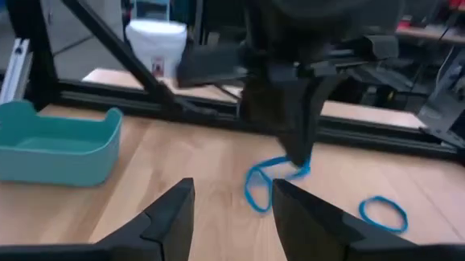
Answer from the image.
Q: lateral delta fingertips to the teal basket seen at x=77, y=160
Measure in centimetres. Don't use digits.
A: Fifteen centimetres left.
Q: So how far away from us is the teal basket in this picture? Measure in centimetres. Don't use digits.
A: Twenty-seven centimetres.
